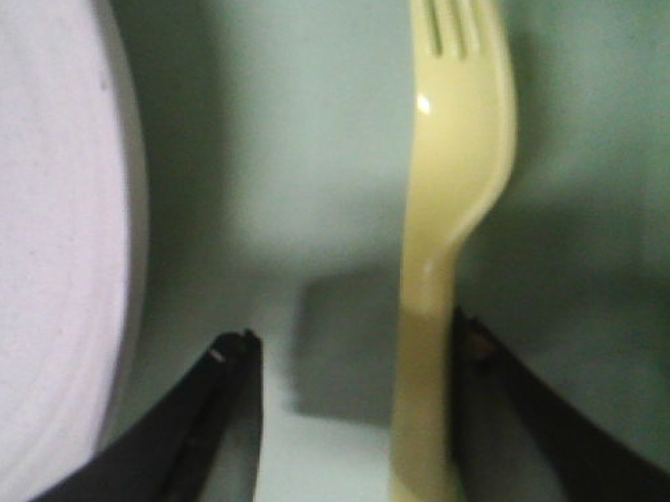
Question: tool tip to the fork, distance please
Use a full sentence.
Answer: The separation between the fingertips and the fork measures 5.2 centimeters.

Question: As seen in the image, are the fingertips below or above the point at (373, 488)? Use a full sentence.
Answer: The fingertips appear above the point at (373, 488) in the image.

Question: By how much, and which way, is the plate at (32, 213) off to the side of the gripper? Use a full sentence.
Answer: Centering the tool tip on the plate at (32, 213) calls for a sideways translation of 7.2 centimeters to the left.

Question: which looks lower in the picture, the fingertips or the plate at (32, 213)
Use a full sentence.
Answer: In the picture, the fingertips appear lower than the plate at (32, 213).

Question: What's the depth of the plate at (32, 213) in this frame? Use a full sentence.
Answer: Along the camera's viewing axis, the plate at (32, 213) is 14.8 centimeters out.

